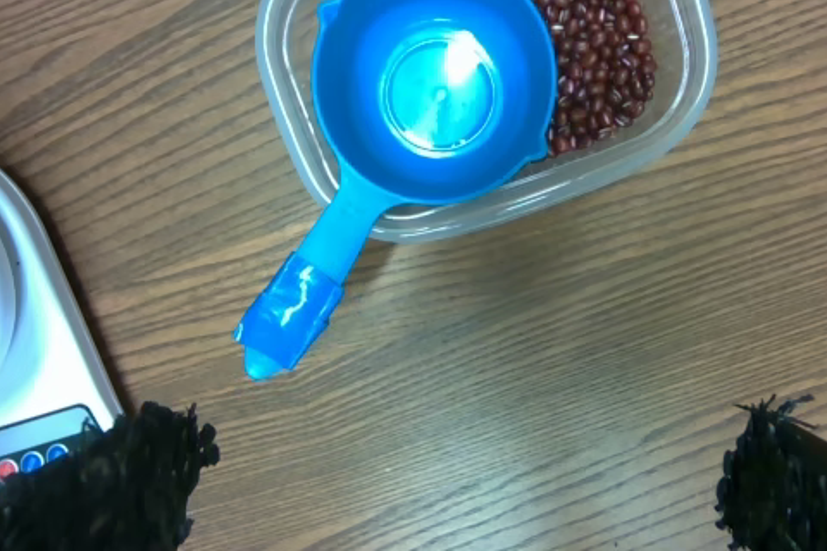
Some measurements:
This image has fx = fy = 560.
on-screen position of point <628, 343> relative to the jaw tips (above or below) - Above
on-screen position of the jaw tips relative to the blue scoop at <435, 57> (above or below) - Below
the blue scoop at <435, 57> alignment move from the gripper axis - Left by 15 mm, then up by 44 mm
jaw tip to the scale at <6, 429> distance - 302 mm
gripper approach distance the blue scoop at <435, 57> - 160 mm
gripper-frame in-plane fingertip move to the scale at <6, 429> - Left by 234 mm, then down by 131 mm
